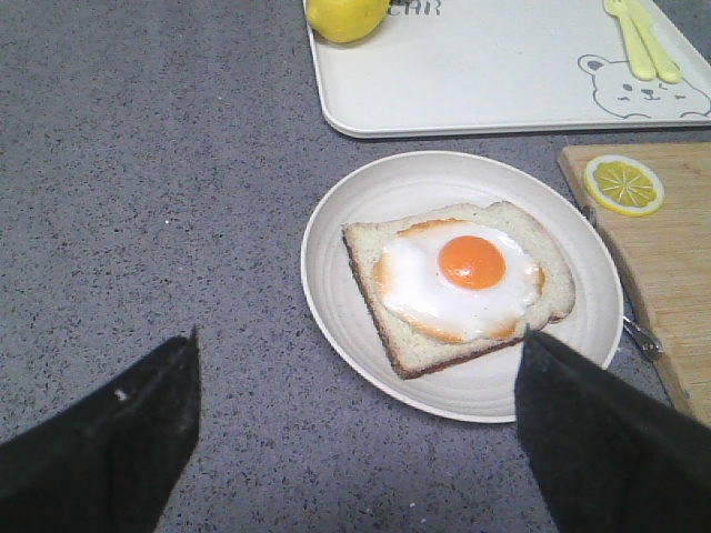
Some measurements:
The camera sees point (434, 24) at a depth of 54.1cm.
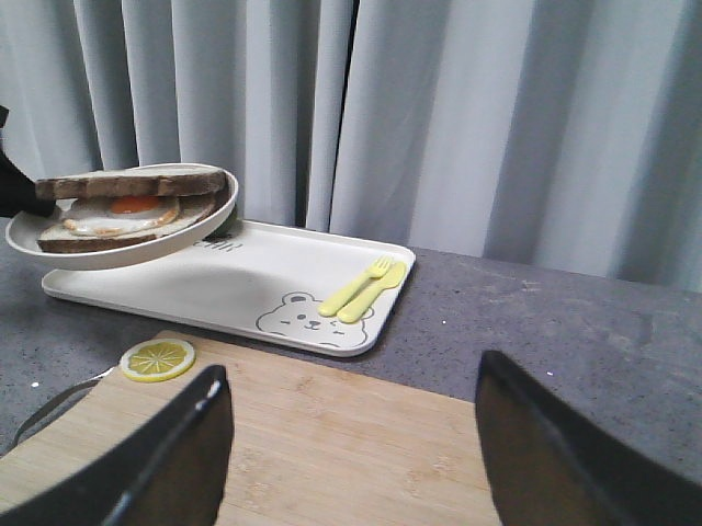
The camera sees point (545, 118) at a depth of 69.3cm.
